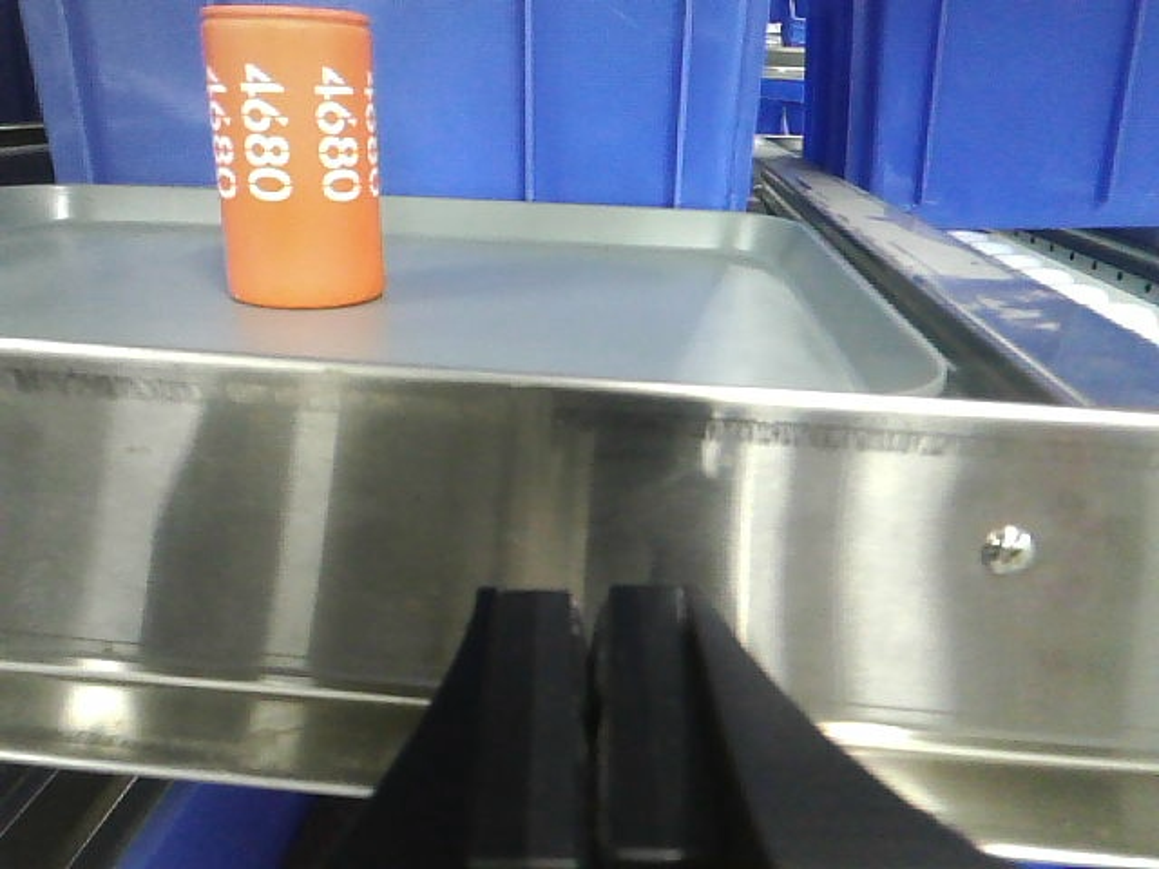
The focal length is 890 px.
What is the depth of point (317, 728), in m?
0.199
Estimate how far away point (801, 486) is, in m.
0.173
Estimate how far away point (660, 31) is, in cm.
38.5
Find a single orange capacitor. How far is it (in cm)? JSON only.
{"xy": [296, 154], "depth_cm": 24.9}
